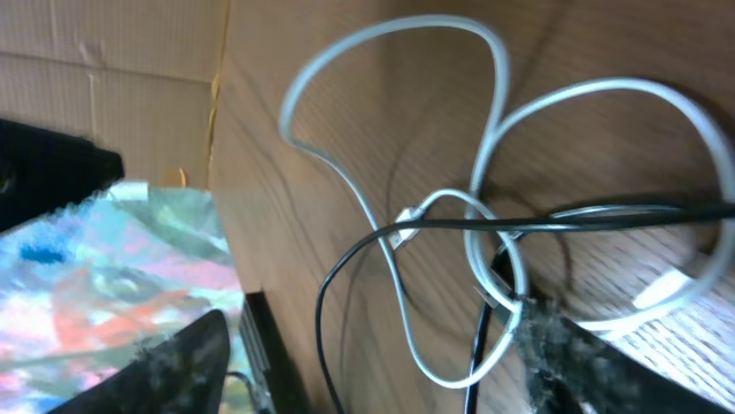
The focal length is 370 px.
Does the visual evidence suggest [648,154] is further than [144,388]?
Yes

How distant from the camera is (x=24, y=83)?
519 millimetres

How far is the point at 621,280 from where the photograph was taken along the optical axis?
123 millimetres

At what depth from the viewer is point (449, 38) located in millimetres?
186

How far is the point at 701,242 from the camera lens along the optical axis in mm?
106

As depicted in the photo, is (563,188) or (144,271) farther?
(144,271)

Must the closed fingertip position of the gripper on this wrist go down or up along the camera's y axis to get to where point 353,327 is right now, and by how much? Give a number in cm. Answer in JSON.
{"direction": "down", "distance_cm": 5.4}

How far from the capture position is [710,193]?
0.341ft

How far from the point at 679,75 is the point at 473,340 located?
13.0 centimetres

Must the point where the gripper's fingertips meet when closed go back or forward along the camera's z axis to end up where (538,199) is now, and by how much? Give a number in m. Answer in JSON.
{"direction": "forward", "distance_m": 0.053}

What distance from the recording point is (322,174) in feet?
1.014

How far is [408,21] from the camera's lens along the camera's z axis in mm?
211

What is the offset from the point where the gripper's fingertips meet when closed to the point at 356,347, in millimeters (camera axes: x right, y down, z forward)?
(-5, 68, 173)

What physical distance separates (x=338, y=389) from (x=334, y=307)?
0.064 m

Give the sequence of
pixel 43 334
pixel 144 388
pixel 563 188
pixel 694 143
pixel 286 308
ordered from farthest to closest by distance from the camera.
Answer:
pixel 43 334, pixel 286 308, pixel 563 188, pixel 694 143, pixel 144 388

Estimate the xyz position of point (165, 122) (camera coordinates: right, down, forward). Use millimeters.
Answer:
(-340, -142, 636)

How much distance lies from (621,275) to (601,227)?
1.8cm

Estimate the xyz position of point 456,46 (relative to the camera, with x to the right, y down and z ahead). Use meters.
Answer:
(0.045, -0.078, 0.182)

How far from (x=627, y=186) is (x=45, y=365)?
108.9 cm

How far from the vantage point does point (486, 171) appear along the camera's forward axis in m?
0.169

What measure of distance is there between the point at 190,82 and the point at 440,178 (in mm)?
571

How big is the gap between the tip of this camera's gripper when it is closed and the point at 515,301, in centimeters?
8.6

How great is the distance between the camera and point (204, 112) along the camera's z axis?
0.656 m

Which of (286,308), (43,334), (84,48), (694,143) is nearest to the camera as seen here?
(694,143)

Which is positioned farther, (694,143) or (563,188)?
(563,188)

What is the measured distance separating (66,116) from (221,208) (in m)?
0.263

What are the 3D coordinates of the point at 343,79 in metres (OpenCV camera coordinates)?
(-0.015, -0.093, 0.276)
